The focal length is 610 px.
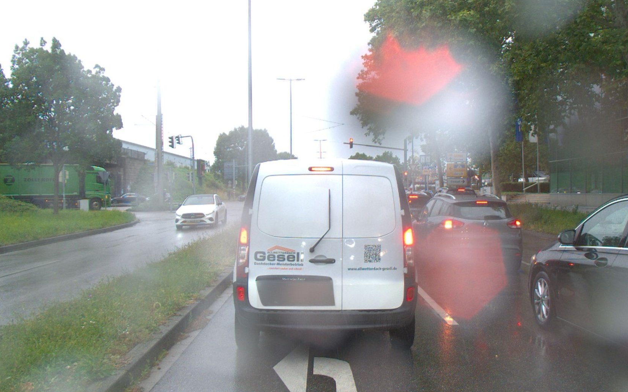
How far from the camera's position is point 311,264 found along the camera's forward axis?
5.47 metres

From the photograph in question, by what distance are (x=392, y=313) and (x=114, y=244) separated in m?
16.2

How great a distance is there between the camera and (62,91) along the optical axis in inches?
1235

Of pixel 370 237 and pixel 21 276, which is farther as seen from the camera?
pixel 21 276

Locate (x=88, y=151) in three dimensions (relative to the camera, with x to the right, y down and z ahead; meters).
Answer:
(-11.36, -2.16, 31.21)

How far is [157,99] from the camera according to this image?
52.7 meters

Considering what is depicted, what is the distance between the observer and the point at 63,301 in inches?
315

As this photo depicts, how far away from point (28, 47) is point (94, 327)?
30220 mm

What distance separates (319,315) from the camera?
542 cm

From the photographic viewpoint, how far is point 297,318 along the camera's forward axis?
5.40 m

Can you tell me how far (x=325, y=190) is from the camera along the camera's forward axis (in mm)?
5506

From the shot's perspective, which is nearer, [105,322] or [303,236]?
[303,236]

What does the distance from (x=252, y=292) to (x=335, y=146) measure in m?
1.44

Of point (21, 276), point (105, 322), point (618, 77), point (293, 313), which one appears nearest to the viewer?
point (293, 313)

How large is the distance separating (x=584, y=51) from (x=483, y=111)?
30.3 feet

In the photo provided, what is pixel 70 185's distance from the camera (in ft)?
171

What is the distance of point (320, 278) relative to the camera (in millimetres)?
5469

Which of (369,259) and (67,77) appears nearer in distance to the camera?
(369,259)

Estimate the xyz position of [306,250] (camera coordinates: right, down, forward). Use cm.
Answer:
(-7, 46, 549)

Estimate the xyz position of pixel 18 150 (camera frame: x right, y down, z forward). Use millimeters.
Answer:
(-14220, -2096, 29966)

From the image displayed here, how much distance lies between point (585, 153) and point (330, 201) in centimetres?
4184

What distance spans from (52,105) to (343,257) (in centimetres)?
3043

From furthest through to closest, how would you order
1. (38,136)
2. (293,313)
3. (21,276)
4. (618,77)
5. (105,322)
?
(38,136) → (618,77) → (21,276) → (105,322) → (293,313)
